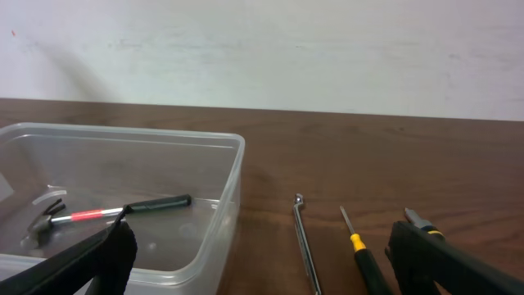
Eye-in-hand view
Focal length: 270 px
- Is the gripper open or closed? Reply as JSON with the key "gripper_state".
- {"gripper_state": "open"}
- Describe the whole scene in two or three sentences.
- A clear plastic bin sits on a dark wooden surface, with a hammer with a black and red handle lying inside it. To the right of the bin, several hand tools lie on the wood, including a thin metal one and one with a black and yellow handle. A plain white wall is behind them, and two dark gripper fingers reach in from the bottom of the view.
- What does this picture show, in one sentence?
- It shows a robot gripper's view of a wooden surface with a plastic container and a few hand tools in front of a white wall.
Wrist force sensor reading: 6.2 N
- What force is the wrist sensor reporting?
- The wrist sensor is reporting a force of 6.2 N.
- Tell me the distance from the viewpoint to the point at (304, 238).
- Looking through the camera, the point at (304, 238) is about 30.5 cm away.
